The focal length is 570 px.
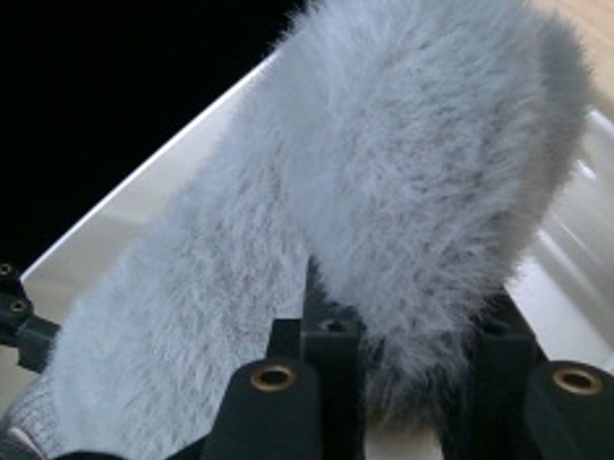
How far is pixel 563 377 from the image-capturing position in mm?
68

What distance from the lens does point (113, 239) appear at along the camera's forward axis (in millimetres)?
308

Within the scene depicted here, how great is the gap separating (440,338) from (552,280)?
0.665 ft

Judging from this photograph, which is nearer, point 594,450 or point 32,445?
point 594,450

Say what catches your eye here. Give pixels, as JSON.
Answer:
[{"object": "fur", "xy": [411, 194]}]

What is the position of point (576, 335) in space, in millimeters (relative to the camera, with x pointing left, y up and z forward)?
(-118, -46, 241)

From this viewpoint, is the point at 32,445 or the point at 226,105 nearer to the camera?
the point at 32,445

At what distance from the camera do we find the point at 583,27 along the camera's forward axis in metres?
0.310

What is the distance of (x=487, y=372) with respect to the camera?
0.240 feet

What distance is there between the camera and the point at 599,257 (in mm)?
249

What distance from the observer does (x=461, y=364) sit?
0.255 feet

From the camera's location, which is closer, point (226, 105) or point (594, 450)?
point (594, 450)

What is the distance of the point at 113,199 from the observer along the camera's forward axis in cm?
29.6

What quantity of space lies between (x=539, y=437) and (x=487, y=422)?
12mm

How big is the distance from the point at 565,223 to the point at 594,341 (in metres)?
0.058

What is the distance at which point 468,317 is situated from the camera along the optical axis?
0.259 ft

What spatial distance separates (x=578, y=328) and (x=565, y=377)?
19.6 centimetres

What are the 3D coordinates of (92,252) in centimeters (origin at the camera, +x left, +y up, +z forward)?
(11.4, -1.2, 30.9)
